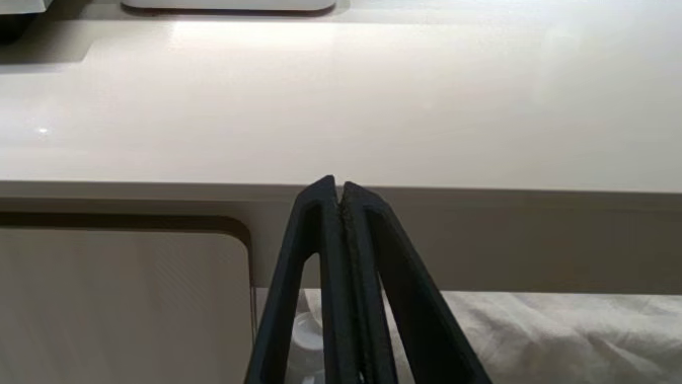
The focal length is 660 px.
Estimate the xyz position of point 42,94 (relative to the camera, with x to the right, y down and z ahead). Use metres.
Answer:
(-0.215, -0.070, 0.460)

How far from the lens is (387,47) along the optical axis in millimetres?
538

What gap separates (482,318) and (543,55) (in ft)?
1.05

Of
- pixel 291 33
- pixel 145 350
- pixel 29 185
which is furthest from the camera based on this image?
pixel 291 33

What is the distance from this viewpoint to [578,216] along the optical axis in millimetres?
423

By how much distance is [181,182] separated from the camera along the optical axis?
395 millimetres

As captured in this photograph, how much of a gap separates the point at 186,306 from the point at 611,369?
50.9 centimetres

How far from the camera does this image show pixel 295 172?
1.341 feet

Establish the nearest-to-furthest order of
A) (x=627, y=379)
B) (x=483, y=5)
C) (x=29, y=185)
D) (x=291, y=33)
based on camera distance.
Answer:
(x=29, y=185), (x=291, y=33), (x=483, y=5), (x=627, y=379)

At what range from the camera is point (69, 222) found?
1.335 feet

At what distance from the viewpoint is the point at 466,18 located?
0.58m

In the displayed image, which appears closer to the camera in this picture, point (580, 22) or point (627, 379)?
point (580, 22)

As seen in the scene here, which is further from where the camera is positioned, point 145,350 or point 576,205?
point 145,350

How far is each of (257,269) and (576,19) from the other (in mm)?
356

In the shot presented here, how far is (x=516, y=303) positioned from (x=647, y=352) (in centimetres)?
14.8

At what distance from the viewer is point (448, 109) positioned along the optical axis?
473 millimetres

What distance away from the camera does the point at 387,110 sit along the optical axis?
0.47 meters

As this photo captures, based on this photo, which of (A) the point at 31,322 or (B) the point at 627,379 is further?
(B) the point at 627,379

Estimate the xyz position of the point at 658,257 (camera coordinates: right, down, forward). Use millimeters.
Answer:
(209, 44, 452)

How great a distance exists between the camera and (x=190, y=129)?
43.7 cm

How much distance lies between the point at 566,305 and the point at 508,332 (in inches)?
3.00

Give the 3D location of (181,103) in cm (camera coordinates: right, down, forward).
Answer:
(-11.3, -6.2, 46.0)

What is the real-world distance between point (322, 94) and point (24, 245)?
0.23m
